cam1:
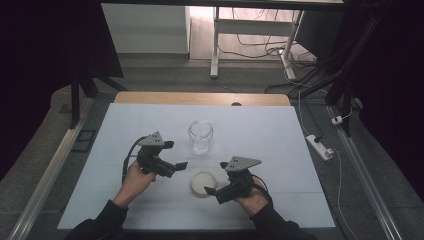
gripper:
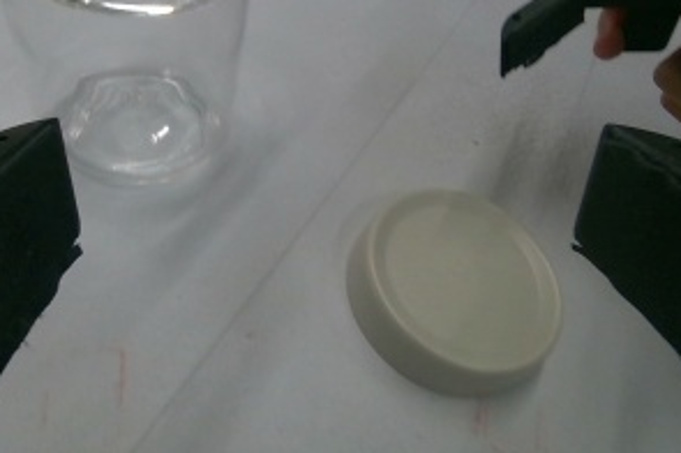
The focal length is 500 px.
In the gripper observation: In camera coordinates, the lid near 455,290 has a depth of 193 millimeters.
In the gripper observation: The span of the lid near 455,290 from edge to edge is 78 millimeters.
